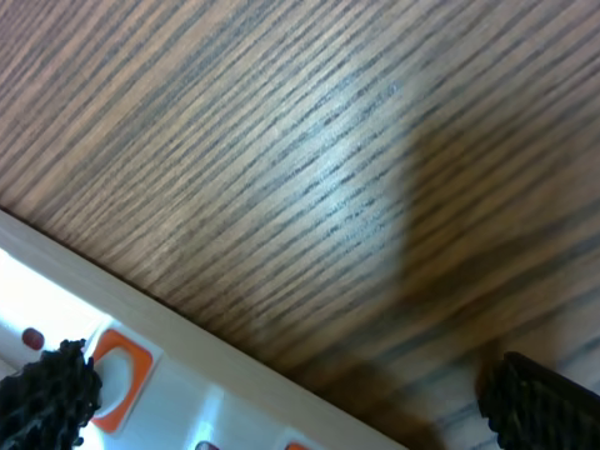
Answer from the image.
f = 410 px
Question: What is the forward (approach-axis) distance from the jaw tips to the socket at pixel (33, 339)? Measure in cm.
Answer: 1.1

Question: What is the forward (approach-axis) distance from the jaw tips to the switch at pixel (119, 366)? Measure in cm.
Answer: 0.6

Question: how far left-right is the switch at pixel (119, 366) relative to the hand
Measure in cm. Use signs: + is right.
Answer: -4.6

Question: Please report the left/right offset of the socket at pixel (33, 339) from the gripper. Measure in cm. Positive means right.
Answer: -7.0

